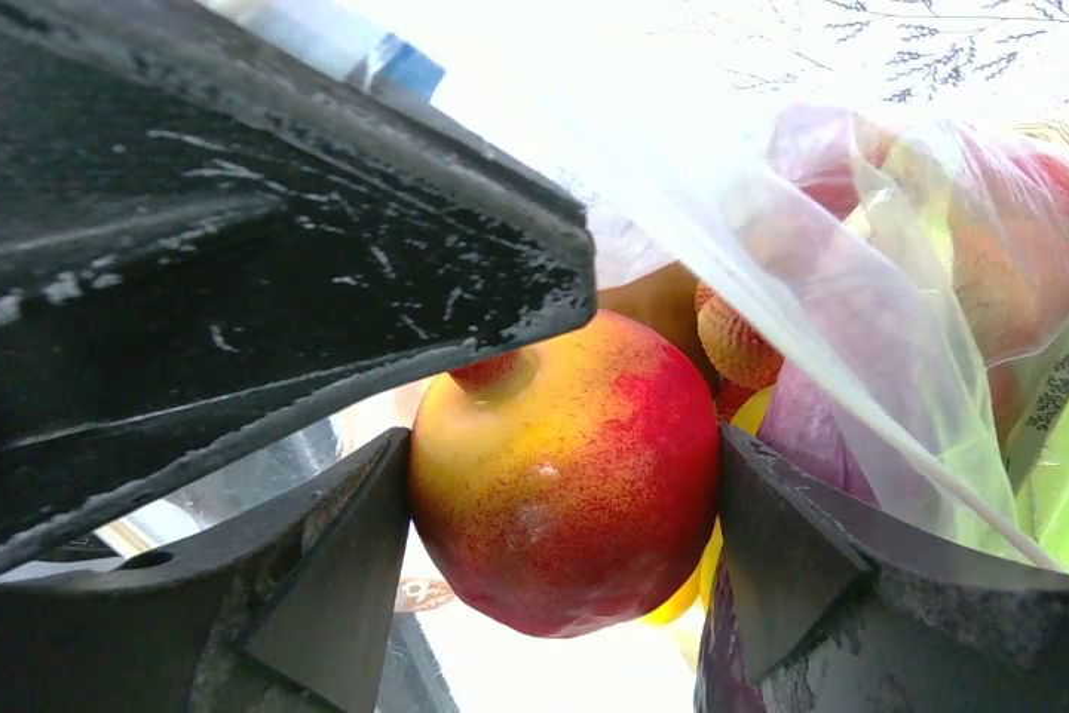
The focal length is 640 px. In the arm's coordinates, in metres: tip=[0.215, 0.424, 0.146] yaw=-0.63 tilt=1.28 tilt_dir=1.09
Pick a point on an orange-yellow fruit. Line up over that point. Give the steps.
Orange-yellow fruit: pixel (563, 474)
Going straight down, the gripper lands at: (563, 442)
Offset right in the image ≈ 0.016 m
Offset up in the image ≈ -0.014 m
Image right, in the arm's axes = (cos(yaw), sin(yaw)) = (cos(-0.63), sin(-0.63)) = (0.808, -0.589)
Image up, in the arm's axes = (-sin(yaw), cos(yaw)) = (0.589, 0.808)
Move = offset right · image right + offset up · image up = 0.016 · (0.808, -0.589) + (-0.014) · (0.589, 0.808) = (0.005, -0.021) m
Goal = tip + move = (0.215, 0.424) + (0.005, -0.021) = (0.220, 0.403) m
Length of the move = √(0.005² + (-0.021)²) = 0.022 m
Lined up before moving (within 0.02 m)? 0.022 ≥ 0.02, so no
